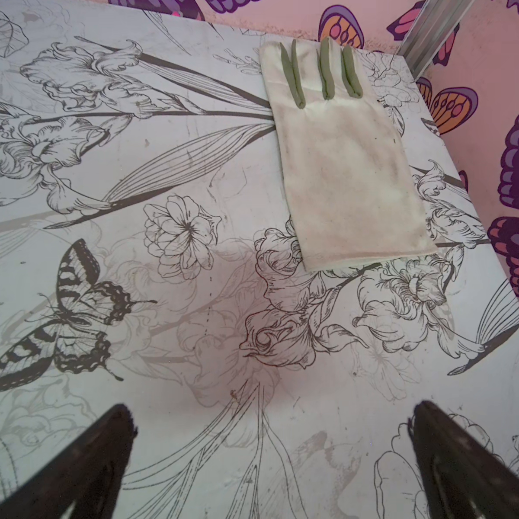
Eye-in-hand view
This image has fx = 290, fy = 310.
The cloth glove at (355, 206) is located 8.0 inches from the end effector's fingertips.
